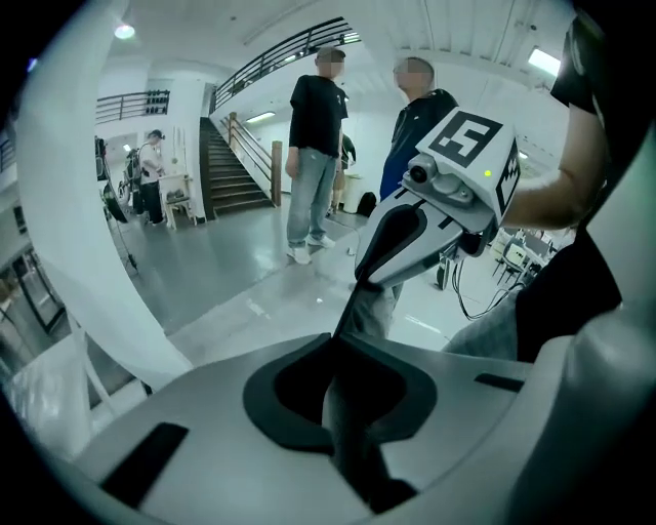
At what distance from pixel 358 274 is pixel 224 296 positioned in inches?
40.62

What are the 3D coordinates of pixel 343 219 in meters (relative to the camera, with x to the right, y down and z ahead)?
(0.242, -0.729, 2.723)

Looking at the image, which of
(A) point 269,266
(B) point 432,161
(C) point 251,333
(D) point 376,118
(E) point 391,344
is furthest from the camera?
(D) point 376,118

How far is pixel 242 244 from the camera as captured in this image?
1.487 metres

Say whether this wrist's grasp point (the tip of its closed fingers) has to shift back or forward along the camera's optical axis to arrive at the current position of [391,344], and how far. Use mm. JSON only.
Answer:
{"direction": "back", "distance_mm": 32}

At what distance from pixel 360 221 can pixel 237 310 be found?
8.007 feet

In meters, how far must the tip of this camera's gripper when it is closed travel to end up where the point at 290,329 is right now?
1.118

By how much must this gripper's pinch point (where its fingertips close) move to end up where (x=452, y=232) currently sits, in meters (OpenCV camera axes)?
(0.095, -0.077, 0.001)

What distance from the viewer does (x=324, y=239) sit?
163.9cm

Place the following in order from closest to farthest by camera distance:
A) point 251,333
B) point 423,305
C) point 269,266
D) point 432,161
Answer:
point 432,161, point 251,333, point 269,266, point 423,305

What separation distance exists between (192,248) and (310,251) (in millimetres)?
1255

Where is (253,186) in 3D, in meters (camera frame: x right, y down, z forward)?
(-1.637, -1.596, 2.948)

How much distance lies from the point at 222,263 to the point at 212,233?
0.803m

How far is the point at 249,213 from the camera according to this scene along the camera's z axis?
2384 millimetres

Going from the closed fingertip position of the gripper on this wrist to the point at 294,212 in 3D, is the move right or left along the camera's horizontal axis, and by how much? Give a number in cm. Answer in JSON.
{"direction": "left", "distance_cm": 29.3}

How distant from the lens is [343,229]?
2.336 metres

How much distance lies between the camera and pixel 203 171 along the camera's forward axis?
1.651 meters

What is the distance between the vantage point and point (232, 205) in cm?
235.2

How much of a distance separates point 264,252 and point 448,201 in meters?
1.478

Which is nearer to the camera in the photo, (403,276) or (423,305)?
(403,276)

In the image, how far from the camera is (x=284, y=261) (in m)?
1.314

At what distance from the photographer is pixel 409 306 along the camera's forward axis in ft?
4.860

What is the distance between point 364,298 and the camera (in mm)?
140

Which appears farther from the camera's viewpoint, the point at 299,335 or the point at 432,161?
the point at 299,335

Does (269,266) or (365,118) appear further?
(365,118)

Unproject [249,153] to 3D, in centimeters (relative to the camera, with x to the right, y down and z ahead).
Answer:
(-183.7, -244.7, 289.9)

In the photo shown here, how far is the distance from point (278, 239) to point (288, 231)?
18.16 inches
